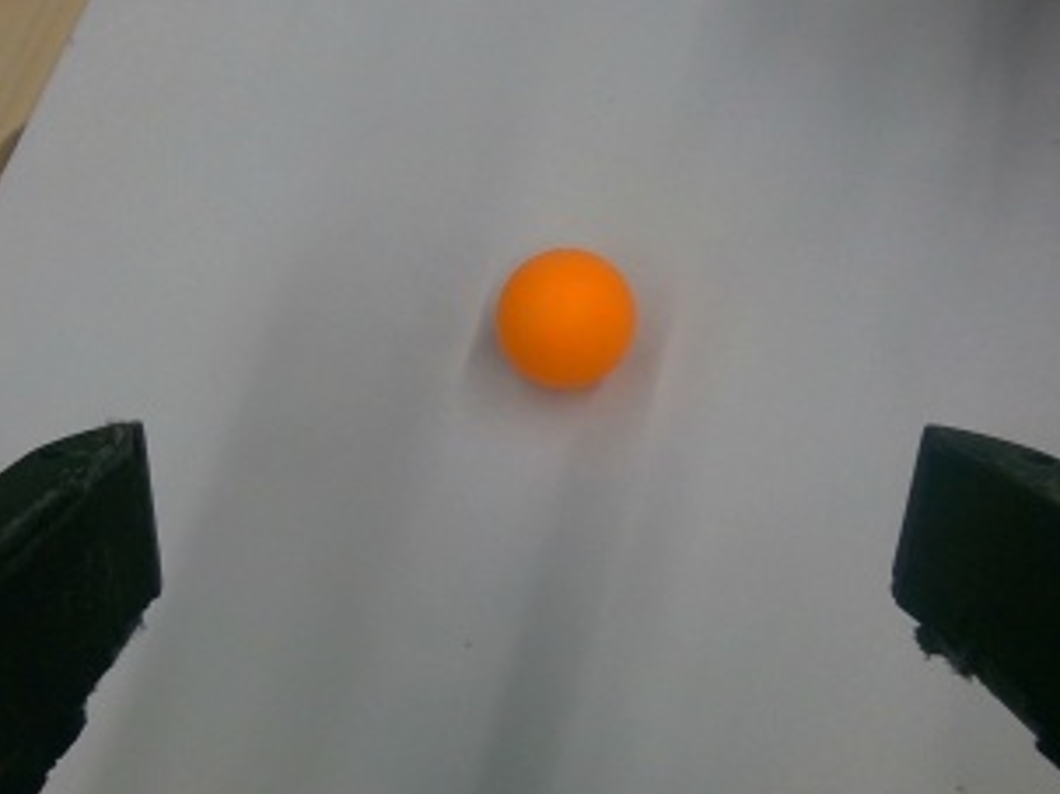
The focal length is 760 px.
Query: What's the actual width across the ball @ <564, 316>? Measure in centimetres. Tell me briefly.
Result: The ball @ <564, 316> has a width of 4.0 cm.
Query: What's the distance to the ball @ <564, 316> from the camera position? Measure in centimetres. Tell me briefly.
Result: From the lens, the ball @ <564, 316> is about 20.9 cm away.
